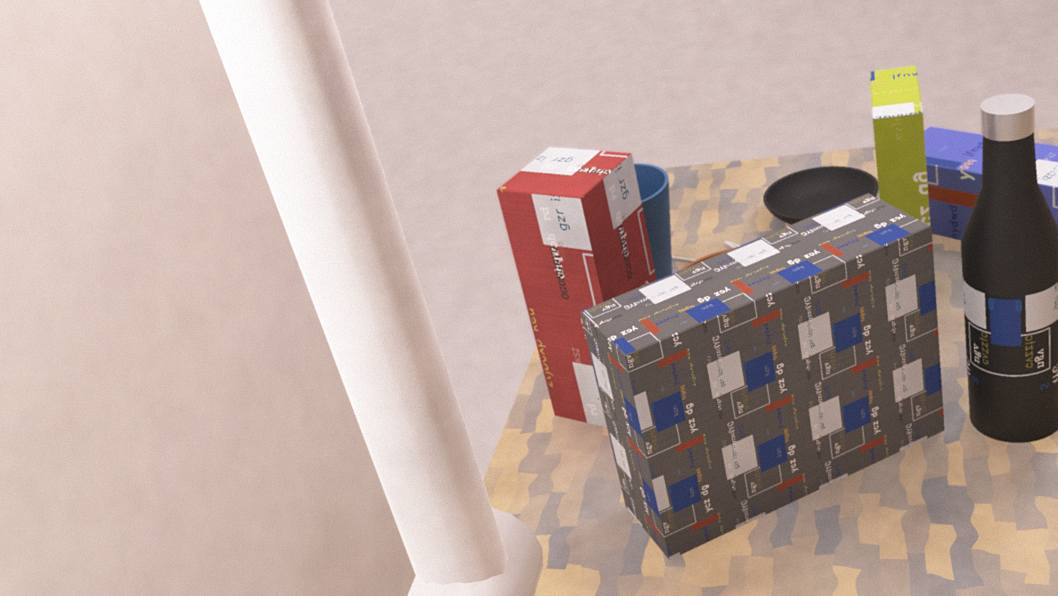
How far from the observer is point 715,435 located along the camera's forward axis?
760mm

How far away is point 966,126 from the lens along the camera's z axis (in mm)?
3161

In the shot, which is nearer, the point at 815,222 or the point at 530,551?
the point at 530,551

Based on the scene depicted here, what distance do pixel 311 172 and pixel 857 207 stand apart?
445 millimetres

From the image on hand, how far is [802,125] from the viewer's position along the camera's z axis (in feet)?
11.12

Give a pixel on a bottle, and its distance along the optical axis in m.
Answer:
(1011,283), 0.751 m

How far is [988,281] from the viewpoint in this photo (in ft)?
2.49

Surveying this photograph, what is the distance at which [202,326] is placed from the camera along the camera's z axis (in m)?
1.06

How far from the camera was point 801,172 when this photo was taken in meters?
1.17

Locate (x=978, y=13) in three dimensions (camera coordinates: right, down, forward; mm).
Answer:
(1403, -886, 3807)

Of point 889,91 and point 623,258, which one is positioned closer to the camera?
point 623,258

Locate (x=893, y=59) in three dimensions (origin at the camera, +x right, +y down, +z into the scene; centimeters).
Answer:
(109.1, -71.3, 364.7)

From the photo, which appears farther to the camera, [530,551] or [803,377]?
[803,377]

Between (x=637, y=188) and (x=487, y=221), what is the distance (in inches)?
96.20

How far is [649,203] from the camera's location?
1.01 metres

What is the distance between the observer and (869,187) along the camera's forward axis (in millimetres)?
1126

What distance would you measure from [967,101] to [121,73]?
278.4cm

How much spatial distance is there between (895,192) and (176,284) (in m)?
0.59
